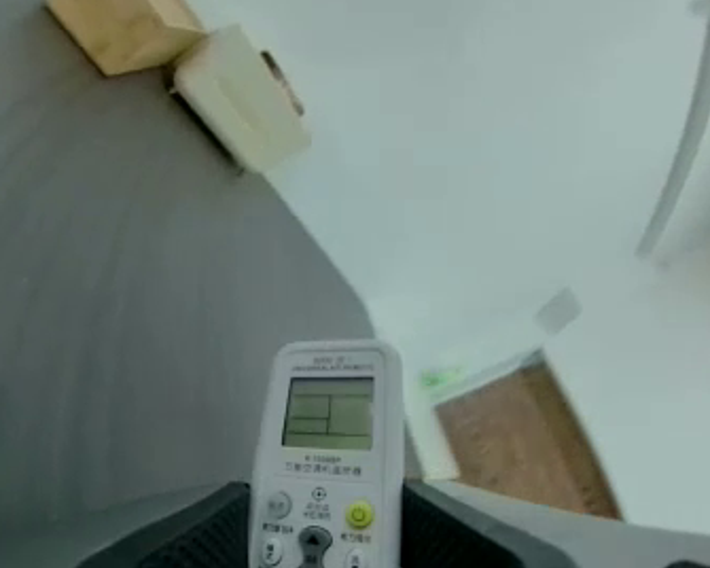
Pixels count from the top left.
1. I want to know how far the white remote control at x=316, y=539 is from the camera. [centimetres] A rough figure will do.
8
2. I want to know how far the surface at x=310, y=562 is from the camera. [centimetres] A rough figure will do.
7
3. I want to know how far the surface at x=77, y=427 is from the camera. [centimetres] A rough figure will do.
10
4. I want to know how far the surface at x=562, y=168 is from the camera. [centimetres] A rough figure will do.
87
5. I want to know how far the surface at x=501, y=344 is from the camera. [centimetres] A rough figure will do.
163
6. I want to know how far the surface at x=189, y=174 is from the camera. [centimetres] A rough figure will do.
33
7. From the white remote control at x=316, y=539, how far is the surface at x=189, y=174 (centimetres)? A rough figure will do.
37
